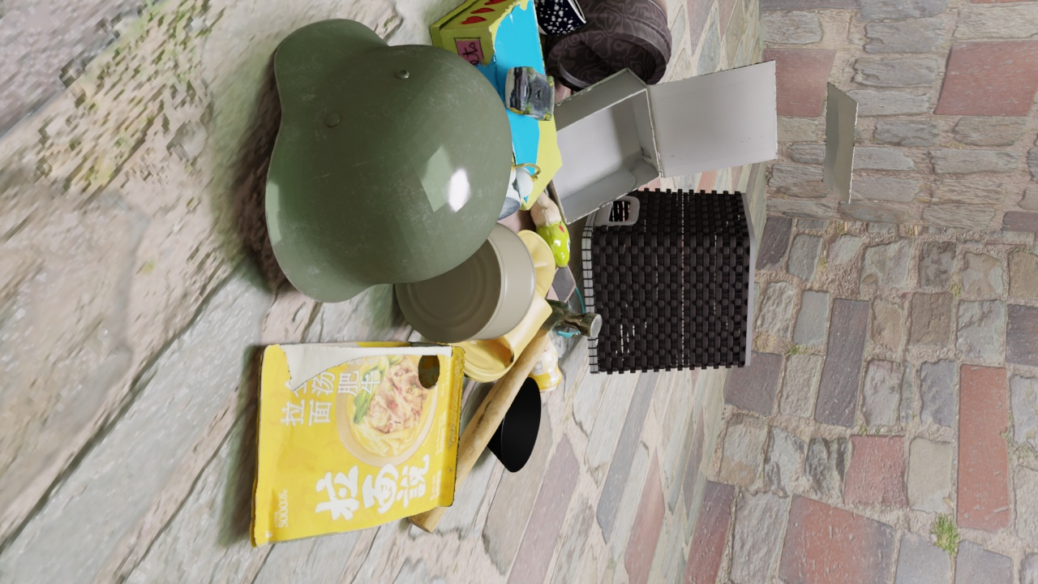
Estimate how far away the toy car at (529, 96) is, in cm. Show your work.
Edges: (529, 66), (529, 116)
Actual size ≈ 5.3 cm
Apparent size = 116 - 66 = 50 px
Focal length ≈ 740 px
Depth = focal length · actual size / apparent size = 740 · 5.3 / 50 = 78.4 cm
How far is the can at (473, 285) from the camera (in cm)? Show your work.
Edges: (411, 327), (531, 256)
Actual size ≈ 14.2 cm
Apparent size = √((531 - 411)² + (327 - 256)²) = 139 px
Depth = focal length · actual size / apparent size = 740 · 14.2 / 139 = 75.6 cm
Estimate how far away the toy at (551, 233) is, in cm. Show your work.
Edges: (538, 197), (567, 265)
Actual size ≈ 10.3 cm
Apparent size = √((567 - 538)² + (265 - 197)²) = 74 px
Depth = focal length · actual size / apparent size = 740 · 10.3 / 74 = 103.0 cm
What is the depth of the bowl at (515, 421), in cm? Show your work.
Edges: (539, 388), (498, 459)
Actual size ≈ 10.7 cm
Apparent size = √((539 - 498)² + (459 - 388)²) = 82 px
Depth = focal length · actual size / apparent size = 740 · 10.7 / 82 = 96.6 cm
